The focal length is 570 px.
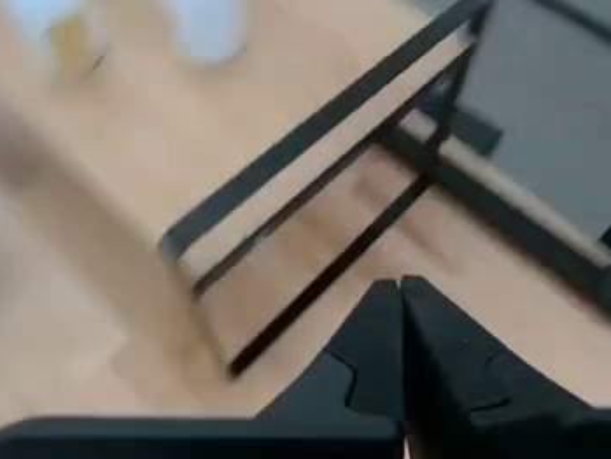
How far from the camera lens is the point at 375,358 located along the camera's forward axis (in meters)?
0.072

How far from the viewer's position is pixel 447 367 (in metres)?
0.070

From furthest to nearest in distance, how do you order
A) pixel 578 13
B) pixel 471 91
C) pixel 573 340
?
pixel 578 13 → pixel 471 91 → pixel 573 340

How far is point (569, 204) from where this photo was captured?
4.504ft

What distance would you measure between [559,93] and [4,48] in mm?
1560

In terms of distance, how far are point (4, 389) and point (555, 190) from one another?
4.378ft

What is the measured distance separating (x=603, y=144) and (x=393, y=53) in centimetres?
142.1

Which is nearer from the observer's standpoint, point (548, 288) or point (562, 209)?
point (548, 288)

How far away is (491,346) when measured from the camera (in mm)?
75

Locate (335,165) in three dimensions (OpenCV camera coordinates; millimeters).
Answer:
(15, -30, 267)

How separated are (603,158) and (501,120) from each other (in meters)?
0.283

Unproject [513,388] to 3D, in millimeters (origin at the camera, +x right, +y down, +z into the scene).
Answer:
(24, 18, 63)

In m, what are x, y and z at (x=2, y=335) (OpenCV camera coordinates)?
(-0.192, 0.067, 0.375)

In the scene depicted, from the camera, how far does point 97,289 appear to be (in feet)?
1.277

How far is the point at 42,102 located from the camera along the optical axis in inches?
10.89

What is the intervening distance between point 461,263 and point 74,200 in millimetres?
283

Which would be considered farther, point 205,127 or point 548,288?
point 548,288

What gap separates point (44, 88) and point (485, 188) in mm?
296

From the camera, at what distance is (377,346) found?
7.5cm

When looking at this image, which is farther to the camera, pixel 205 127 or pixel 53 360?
pixel 53 360

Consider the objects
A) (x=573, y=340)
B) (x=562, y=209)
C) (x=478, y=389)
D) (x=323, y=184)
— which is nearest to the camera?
(x=478, y=389)

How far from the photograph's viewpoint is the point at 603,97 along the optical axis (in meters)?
1.547

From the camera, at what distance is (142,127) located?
0.882 ft
